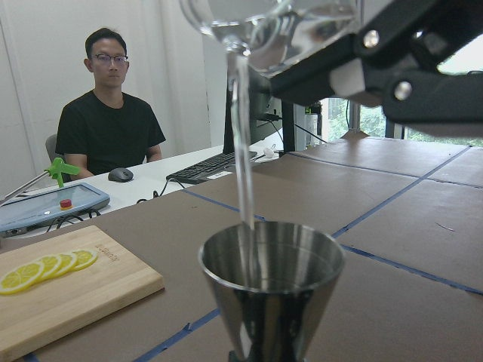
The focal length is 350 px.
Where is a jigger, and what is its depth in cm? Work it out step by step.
Location: (272, 308)
Edge pixels: (213, 291), (331, 291)
Apparent size = 331 − 213 = 118 px
Real size ≈ 4.5 cm
Distance = focal length × real size ÷ apparent size = 350 × 4.5 ÷ 118 = 13.3 cm
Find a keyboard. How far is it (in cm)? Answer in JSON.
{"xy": [195, 173], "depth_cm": 124.9}
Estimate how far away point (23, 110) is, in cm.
221.9
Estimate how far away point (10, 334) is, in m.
0.356
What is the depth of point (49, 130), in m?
2.351
